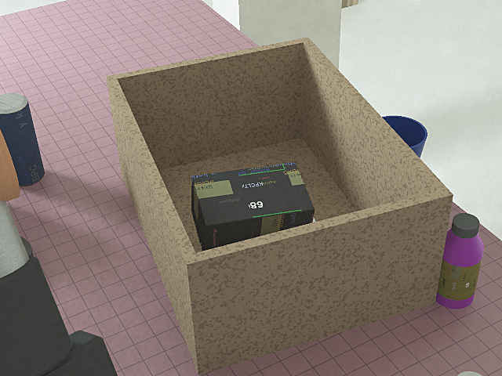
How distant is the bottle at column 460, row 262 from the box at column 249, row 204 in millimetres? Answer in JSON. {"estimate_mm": 252}
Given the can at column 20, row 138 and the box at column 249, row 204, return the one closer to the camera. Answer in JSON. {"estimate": "box"}
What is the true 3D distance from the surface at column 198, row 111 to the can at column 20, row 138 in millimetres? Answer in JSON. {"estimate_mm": 254}
